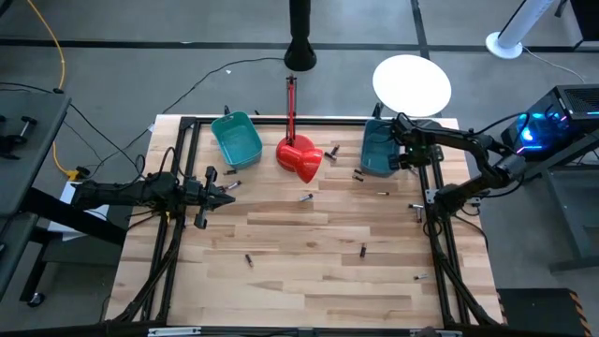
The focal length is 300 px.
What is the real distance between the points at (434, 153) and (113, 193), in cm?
101.5
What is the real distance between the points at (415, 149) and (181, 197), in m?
0.71
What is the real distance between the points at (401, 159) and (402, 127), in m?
0.14
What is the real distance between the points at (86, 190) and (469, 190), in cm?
108.5
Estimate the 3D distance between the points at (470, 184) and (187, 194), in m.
0.76
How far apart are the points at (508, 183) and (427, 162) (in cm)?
37.2
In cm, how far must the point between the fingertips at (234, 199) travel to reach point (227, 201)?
2.0
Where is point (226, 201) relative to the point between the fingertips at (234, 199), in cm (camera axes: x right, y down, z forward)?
-2.2, 0.4, -1.1
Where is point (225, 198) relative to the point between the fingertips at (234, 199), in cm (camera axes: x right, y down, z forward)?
-2.5, -0.4, -0.9
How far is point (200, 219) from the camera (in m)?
0.82
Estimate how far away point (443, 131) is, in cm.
80.9
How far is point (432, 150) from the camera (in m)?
1.01
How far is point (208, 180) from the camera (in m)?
0.88
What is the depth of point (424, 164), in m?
1.03
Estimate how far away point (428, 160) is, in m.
1.03
